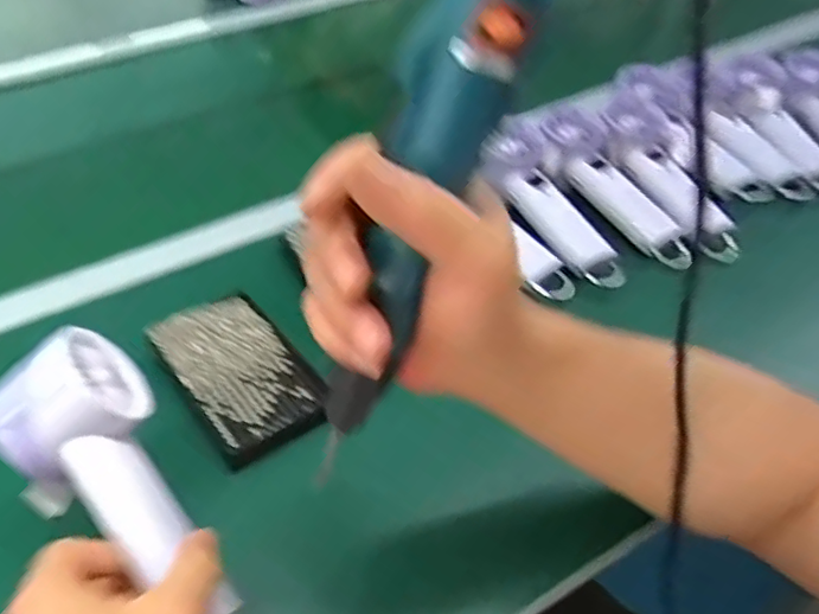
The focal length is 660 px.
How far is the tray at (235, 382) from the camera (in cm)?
50.3
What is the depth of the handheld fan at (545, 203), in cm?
61.6
